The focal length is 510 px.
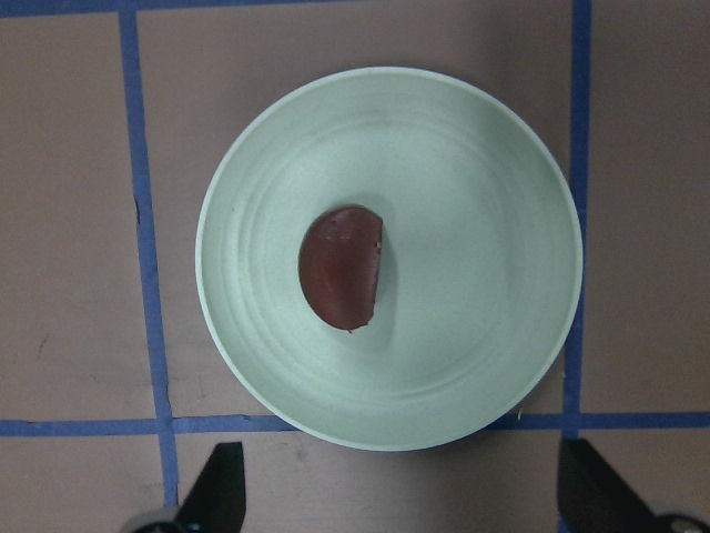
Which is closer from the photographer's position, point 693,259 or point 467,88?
point 467,88

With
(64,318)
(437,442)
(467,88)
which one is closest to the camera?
(467,88)

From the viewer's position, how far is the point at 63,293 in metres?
0.30

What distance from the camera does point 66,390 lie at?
1.010ft

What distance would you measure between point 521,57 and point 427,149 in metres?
0.07

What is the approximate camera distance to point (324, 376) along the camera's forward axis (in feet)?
0.96

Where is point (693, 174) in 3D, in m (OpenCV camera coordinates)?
(0.181, -0.049, 0.277)

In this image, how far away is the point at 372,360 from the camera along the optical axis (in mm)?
294

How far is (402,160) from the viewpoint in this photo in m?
0.28

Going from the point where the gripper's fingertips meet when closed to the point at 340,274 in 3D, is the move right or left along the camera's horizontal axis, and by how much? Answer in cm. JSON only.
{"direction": "left", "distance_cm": 2.1}

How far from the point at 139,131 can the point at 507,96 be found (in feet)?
0.66

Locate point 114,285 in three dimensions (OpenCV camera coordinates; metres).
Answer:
(-0.142, 0.012, 0.297)

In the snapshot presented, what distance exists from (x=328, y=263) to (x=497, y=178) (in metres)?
0.10

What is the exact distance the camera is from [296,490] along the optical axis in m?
0.31

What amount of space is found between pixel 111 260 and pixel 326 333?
5.14 inches

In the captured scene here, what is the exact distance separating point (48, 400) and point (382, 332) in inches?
8.13

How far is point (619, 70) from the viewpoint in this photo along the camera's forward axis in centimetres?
27.0

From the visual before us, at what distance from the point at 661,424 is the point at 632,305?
74mm

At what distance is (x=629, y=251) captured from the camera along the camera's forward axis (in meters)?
0.28

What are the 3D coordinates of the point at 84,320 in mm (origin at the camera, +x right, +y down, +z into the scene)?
(-161, 32, 301)

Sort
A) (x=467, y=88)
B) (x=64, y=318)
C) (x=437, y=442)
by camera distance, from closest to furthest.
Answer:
(x=467, y=88) < (x=437, y=442) < (x=64, y=318)

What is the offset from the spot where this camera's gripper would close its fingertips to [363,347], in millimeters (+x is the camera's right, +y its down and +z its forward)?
(-10, -12, 132)

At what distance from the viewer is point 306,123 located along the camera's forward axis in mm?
267

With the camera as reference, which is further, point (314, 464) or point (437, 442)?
point (314, 464)

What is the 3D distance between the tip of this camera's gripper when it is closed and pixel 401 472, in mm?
163

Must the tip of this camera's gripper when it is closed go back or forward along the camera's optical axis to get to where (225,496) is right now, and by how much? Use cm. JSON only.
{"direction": "back", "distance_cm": 3.4}

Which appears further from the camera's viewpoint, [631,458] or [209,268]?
[631,458]
